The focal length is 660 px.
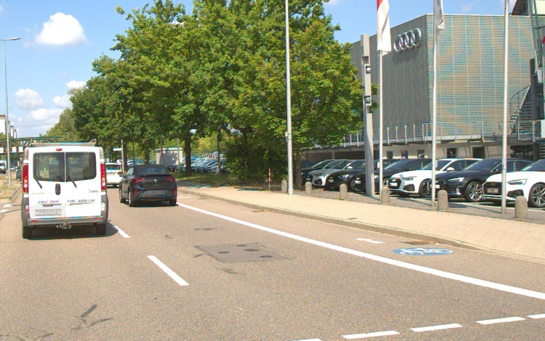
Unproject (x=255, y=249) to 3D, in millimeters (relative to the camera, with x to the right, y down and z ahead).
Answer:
(-323, 1374, 12128)

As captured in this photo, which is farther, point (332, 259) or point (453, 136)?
point (453, 136)

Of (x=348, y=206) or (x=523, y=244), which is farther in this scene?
(x=348, y=206)

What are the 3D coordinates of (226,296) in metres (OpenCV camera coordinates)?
(-0.54, 1.39, 7.65)

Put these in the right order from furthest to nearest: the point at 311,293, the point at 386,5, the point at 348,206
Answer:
the point at 386,5
the point at 348,206
the point at 311,293

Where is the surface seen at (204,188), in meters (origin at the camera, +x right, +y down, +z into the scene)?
(-3.68, 0.92, 35.39)

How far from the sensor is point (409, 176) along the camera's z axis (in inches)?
947

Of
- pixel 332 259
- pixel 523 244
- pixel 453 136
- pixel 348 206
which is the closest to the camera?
pixel 332 259

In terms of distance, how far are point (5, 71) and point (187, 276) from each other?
42.7 meters

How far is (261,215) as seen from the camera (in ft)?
65.8

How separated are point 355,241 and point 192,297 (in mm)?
5686

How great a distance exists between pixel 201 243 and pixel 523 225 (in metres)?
6.39

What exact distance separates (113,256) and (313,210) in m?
9.11

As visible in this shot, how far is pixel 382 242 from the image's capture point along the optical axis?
12.7m

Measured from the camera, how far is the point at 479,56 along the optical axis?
53.5m

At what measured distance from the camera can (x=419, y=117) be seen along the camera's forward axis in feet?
176

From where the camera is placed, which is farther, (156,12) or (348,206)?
(156,12)

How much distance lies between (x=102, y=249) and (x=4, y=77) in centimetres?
3891

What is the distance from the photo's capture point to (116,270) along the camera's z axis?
9683mm

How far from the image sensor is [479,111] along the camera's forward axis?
53498mm

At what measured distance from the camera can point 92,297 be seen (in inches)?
299

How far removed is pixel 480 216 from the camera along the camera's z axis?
1531 cm

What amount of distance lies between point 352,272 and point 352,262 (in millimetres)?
830
